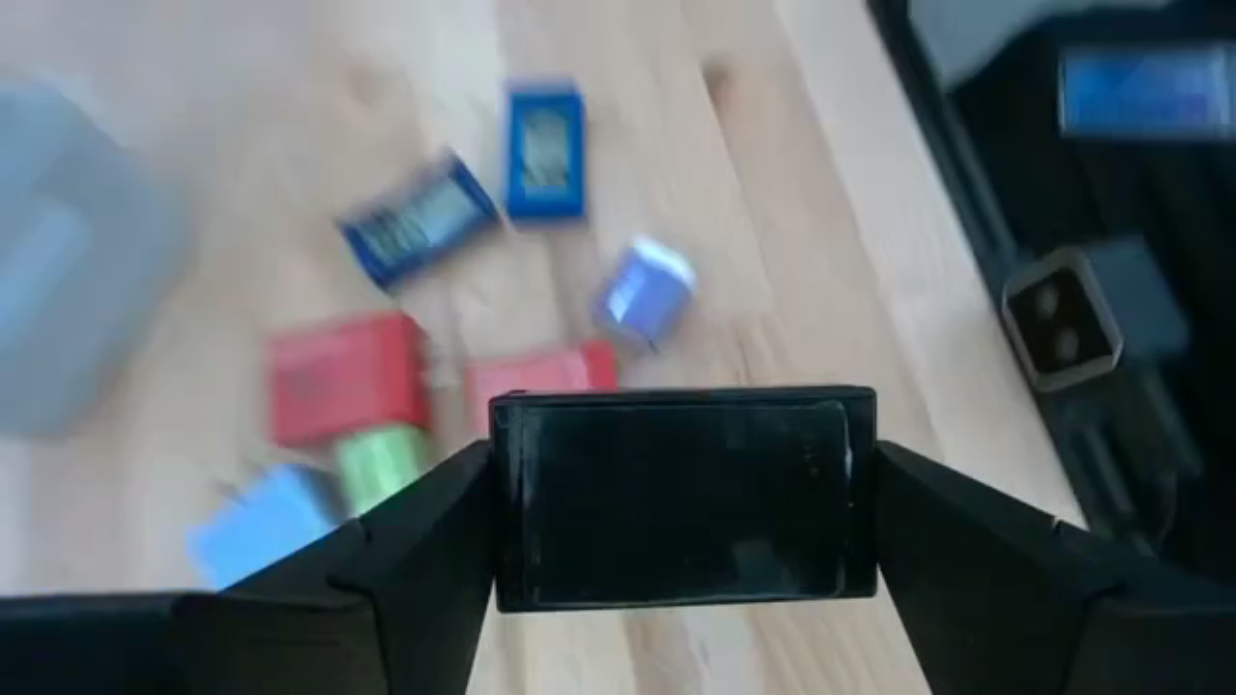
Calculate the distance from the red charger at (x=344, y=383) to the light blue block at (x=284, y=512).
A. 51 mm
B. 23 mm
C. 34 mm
A.
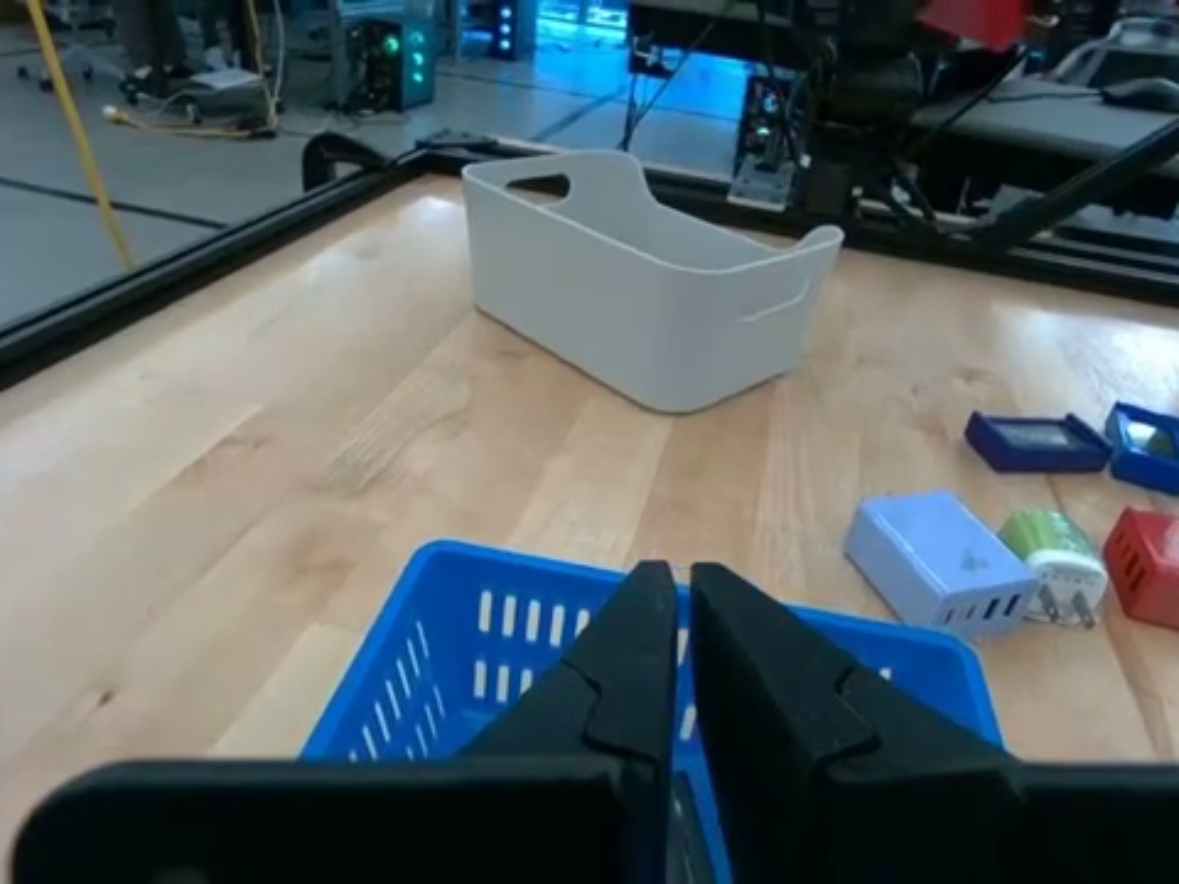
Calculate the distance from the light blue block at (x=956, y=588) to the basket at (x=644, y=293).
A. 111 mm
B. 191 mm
B.
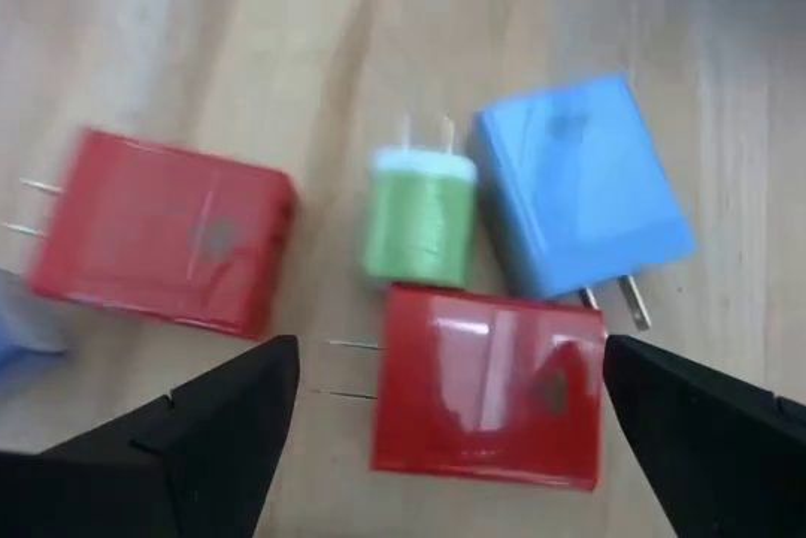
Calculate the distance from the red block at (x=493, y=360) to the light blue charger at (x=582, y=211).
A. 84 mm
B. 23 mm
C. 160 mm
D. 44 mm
D.
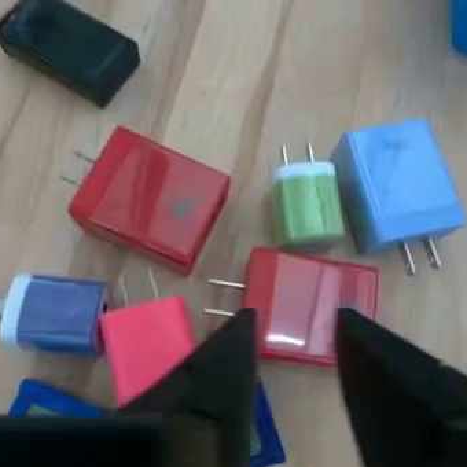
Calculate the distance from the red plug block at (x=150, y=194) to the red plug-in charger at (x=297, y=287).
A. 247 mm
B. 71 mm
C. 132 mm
B.
